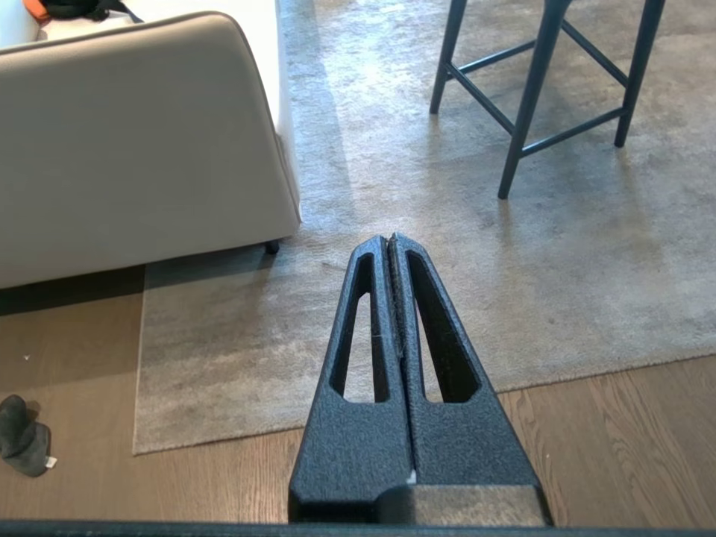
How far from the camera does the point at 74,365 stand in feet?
3.735

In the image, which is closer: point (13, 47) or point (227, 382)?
point (13, 47)

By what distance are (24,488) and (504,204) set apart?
4.228 ft

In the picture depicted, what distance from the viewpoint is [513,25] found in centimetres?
164.1

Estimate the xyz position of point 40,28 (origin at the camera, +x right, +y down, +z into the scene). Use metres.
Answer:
(-0.719, -0.544, 1.078)

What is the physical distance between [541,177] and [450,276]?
1.307 ft

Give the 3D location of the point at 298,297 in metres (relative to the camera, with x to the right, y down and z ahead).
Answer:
(-0.144, 0.073, 1.173)

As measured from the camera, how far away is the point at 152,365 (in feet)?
3.652

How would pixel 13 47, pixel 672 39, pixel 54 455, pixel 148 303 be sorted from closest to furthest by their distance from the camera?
pixel 13 47
pixel 54 455
pixel 148 303
pixel 672 39

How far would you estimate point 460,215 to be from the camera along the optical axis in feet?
4.131

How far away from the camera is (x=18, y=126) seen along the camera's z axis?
72.1 cm

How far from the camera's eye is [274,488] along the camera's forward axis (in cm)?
96.9

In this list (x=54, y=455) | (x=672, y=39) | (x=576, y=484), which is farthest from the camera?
(x=672, y=39)

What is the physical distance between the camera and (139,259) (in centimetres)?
107.0

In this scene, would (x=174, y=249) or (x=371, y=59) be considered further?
(x=371, y=59)

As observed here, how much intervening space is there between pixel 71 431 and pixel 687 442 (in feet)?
4.266

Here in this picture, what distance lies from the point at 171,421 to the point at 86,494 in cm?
21.7

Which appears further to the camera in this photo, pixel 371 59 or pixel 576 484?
pixel 371 59

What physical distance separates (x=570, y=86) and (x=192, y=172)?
1186 mm

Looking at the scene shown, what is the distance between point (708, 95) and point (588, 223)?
0.625 m

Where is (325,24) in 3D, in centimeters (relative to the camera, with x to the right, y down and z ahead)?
(-11.4, -86.3, 170.4)

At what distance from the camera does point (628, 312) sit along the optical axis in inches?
43.08

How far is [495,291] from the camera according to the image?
3.745 ft
